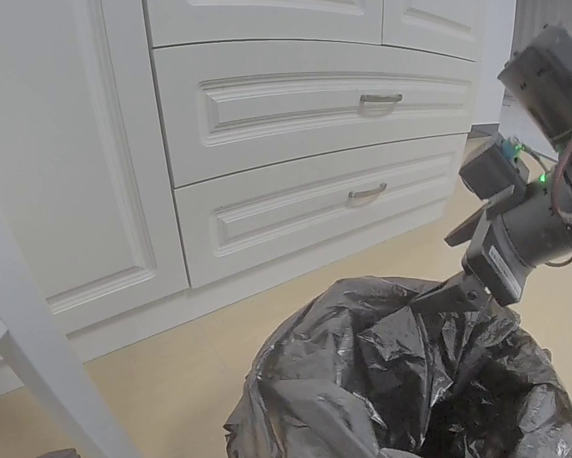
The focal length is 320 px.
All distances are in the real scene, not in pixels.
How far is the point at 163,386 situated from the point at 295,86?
19.79 inches

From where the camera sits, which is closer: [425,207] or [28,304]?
[28,304]

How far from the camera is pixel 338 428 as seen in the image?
152 mm

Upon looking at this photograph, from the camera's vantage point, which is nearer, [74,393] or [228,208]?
[74,393]

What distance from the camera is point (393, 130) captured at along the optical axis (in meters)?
0.657

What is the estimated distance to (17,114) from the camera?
0.279 m

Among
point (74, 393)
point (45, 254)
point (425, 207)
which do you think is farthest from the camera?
point (425, 207)

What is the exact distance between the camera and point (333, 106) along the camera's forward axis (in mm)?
541

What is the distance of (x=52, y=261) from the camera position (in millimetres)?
362

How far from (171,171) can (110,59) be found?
0.163 m

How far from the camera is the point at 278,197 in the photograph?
1.839ft

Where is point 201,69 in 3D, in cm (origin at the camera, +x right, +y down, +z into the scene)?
(-9.9, -20.5, 39.2)

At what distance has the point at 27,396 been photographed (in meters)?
0.385

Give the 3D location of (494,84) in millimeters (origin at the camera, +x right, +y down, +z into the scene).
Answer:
(1351, -964, 1914)

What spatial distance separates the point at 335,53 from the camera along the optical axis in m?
0.499

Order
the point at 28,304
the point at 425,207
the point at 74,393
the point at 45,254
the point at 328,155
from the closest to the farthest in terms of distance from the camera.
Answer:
the point at 28,304
the point at 74,393
the point at 45,254
the point at 328,155
the point at 425,207

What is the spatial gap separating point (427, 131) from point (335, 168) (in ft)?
0.945

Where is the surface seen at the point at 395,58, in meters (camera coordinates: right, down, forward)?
(0.207, -0.316, 0.578)

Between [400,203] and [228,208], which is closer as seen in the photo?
[228,208]

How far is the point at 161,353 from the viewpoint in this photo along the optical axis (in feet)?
1.629

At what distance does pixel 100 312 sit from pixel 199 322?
0.189 m

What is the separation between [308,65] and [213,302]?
1.409 feet

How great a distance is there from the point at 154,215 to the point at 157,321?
20.4 cm
